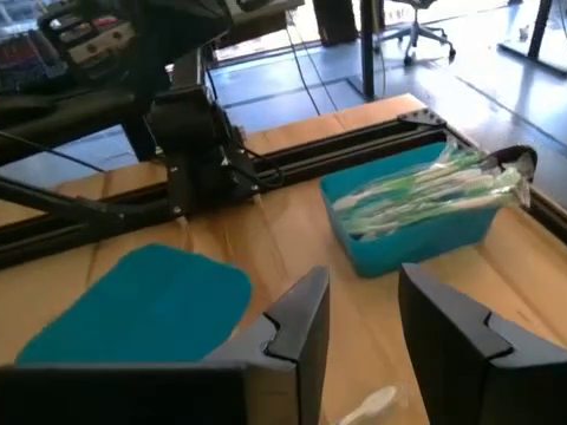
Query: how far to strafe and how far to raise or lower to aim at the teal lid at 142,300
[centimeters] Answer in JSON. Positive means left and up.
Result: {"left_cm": 22.5, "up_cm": -18.6}
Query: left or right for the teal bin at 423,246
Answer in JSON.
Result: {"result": "right"}
